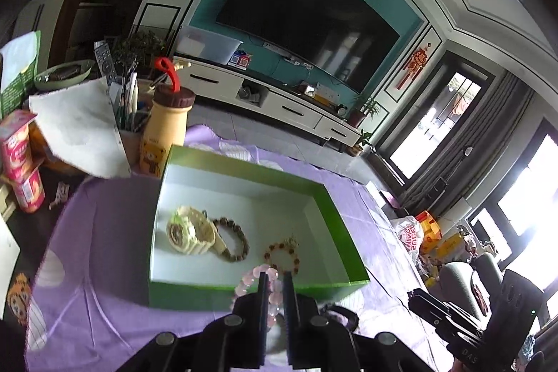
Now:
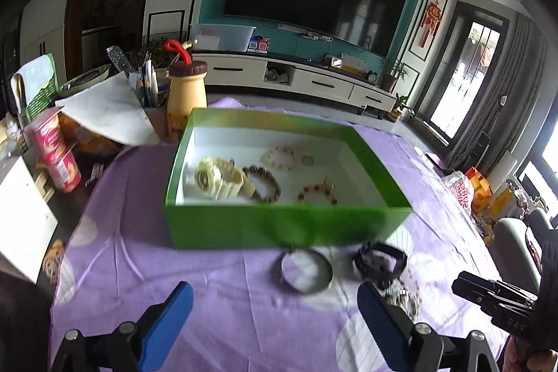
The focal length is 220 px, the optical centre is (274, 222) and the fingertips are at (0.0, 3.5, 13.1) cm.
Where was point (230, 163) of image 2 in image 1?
[203, 215]
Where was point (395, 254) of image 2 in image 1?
[348, 315]
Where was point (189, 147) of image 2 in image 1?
[162, 187]
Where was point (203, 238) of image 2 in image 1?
[179, 304]
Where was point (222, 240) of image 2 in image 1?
[194, 304]
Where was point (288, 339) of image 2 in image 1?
out of view
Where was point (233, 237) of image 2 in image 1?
[204, 301]
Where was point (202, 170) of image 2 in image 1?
[176, 224]
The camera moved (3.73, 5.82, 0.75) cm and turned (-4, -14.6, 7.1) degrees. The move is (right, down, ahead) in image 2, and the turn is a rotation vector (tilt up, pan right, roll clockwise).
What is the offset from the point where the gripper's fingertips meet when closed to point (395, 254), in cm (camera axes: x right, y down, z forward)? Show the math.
Match in image 1: (348, 315)
Lens distortion: too large to triangulate
Depth ≈ 25.8 cm
Right of the camera ≈ 16.0 cm
Down from the camera ≈ 4.3 cm
From the fingertips = (right, down, depth) - fingertips = (16.0, 4.3, 25.8) - (0.0, 3.5, 13.1) = (16.0, 0.8, 12.7) cm
Between the fingers? no
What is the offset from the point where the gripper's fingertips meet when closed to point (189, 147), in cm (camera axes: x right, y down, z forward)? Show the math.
Match in image 1: (162, 187)
Lens distortion: too large to triangulate
Depth ≈ 28.5 cm
Right of the camera ≈ -12.2 cm
Down from the camera ≈ -10.7 cm
From the fingertips = (right, down, depth) - fingertips = (-12.2, -10.7, 28.5) - (0.0, 3.5, 13.1) = (-12.2, -14.2, 15.4) cm
Between the fingers? no
